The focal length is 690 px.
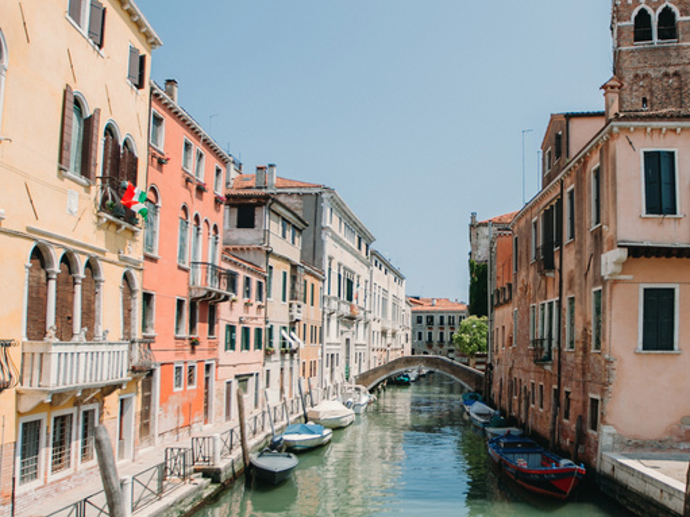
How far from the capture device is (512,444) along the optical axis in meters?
18.0

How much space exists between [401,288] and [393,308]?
7.04 meters

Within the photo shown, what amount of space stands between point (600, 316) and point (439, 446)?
437 inches

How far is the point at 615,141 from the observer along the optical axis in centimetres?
1431

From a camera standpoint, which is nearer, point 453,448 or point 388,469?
point 388,469

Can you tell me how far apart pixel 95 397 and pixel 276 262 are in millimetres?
13610

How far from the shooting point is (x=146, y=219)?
54.6ft

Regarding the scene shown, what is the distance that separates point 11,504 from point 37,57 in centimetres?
698

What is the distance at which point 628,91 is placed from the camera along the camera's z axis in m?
26.0

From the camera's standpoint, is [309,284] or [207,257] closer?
[207,257]

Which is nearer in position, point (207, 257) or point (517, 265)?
point (207, 257)

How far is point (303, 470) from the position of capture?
65.3 feet

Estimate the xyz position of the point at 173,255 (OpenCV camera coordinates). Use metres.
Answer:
(-4.28, -0.02, 18.84)

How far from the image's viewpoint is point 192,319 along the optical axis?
20260 mm

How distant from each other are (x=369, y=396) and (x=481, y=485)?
2012 centimetres

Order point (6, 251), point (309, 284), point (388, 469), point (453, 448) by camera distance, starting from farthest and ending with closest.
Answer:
1. point (309, 284)
2. point (453, 448)
3. point (388, 469)
4. point (6, 251)

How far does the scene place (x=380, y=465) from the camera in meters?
20.6

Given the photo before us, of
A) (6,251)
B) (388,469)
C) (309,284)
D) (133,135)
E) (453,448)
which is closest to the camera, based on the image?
(6,251)

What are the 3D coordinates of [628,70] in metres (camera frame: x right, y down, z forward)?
(11.07, -7.34, 26.07)

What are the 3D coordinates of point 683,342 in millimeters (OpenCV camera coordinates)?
(7285, 1782, 13841)

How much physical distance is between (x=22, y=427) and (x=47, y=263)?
105 inches

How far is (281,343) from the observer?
28.2 meters

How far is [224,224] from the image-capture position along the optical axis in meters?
25.4
